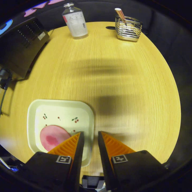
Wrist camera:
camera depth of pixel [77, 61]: 8 inches.
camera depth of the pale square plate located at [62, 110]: 6 inches.
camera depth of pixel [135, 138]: 5 inches.
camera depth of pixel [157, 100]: 6 inches.
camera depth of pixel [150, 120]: 5 inches.
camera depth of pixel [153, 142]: 5 inches.
